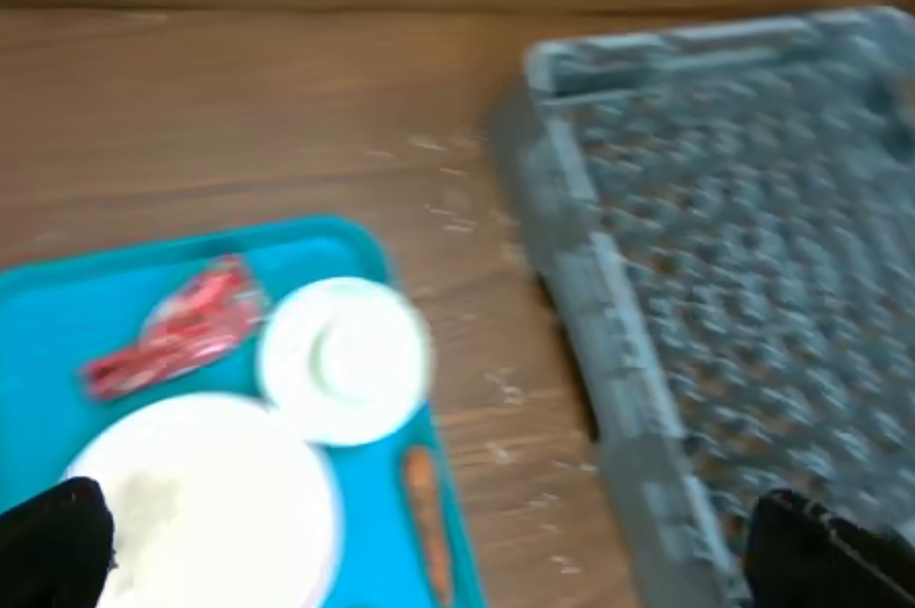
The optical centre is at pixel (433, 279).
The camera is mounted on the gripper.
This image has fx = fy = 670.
### If the camera's axes are x right, y down, z forward, what are the coordinates of the red foil wrapper relative to the camera, in inches?
-6.2, 1.1, 18.5

